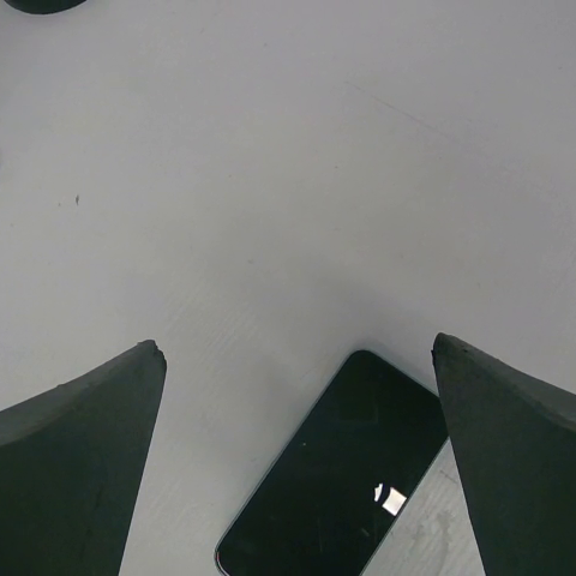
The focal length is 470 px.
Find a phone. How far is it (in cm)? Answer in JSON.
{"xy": [334, 492], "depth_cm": 25.6}
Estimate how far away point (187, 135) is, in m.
0.33
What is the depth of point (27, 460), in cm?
7.6
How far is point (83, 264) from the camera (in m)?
0.31
